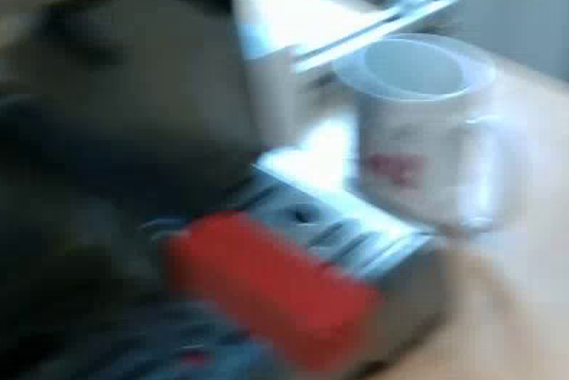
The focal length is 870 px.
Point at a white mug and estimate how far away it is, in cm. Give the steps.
Position in the image: (399, 171)
Endpoints: (413, 34), (449, 231)
Apparent span = √((449 - 413)² + (231 - 34)²) = 200 px
Physical span ≈ 12.3 cm
Depth = focal length · physical span / apparent span = 870 · 12.3 / 200 = 53.5 cm
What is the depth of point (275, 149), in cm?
50.7
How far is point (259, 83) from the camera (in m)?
0.47
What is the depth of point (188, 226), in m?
0.21
